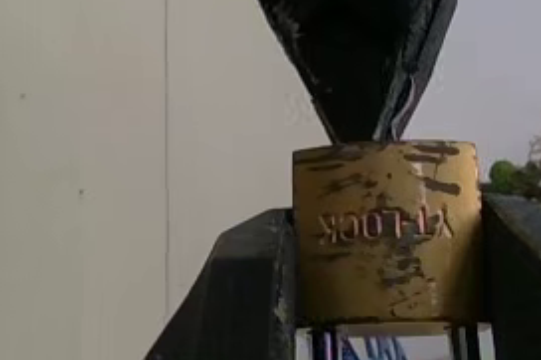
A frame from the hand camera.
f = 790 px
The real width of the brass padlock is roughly 2 cm.
